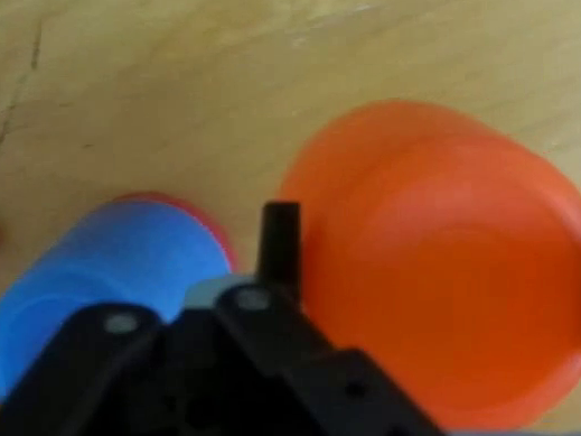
> Tell me the distance between the camera and the spot at (552, 133).
A: 100.3cm
B: 32.4cm
C: 47.2cm
D: 68.8cm
B
> Let me know the depth of the spot at (112, 36).
A: 33.2cm
B: 10.8cm
C: 18.9cm
D: 6.1cm
A
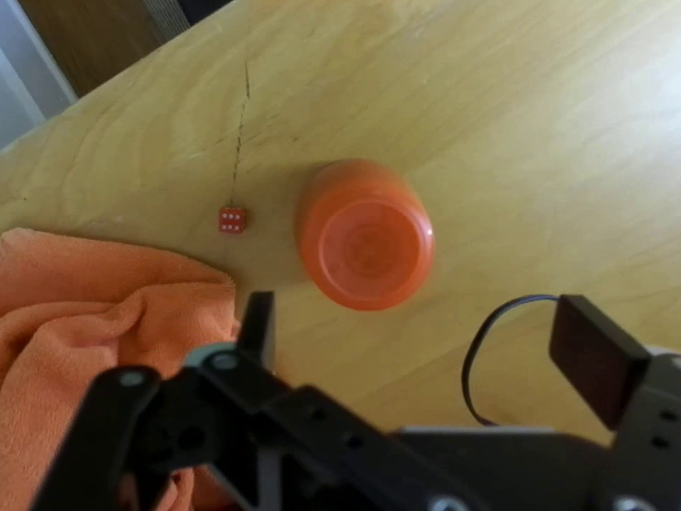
> Tell me the distance between the camera and the spot at (104, 446).
A: 25.4cm
B: 8.7cm
C: 14.8cm
D: 5.1cm
B
> Let me know the depth of the spot at (316, 43).
A: 125.1cm
B: 79.2cm
C: 50.1cm
D: 31.7cm
D
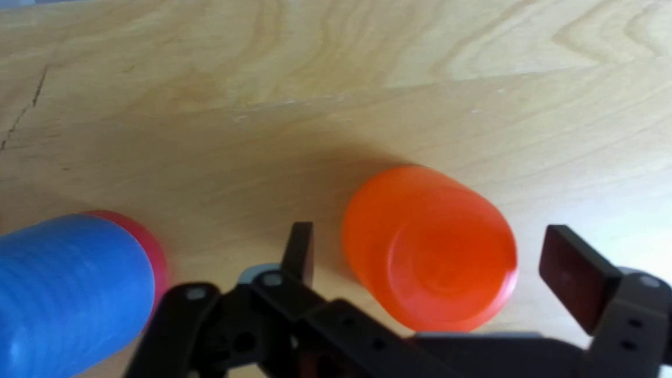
> Tell me the distance between the camera and the spot at (362, 299).
A: 14.9cm
B: 23.9cm
B
> Let me know the depth of the blue cup seen at (60, 298).
A: 16.3cm
B: 8.6cm
A
